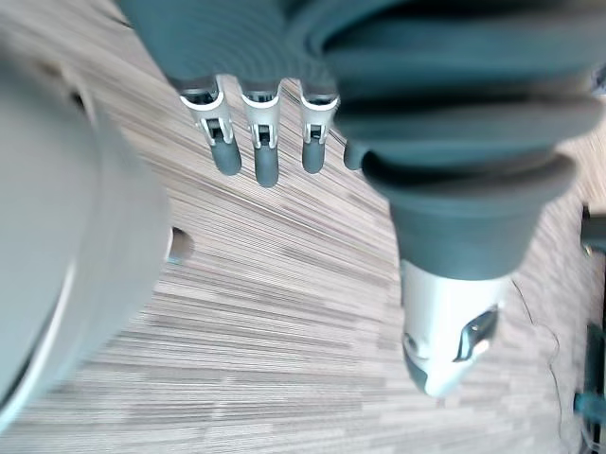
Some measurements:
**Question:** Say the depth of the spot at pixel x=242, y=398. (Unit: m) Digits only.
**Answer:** 0.642

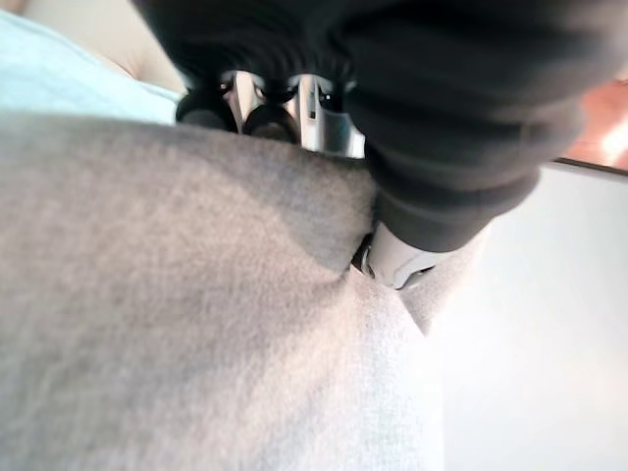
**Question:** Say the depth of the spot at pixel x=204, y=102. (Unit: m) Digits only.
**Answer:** 0.092

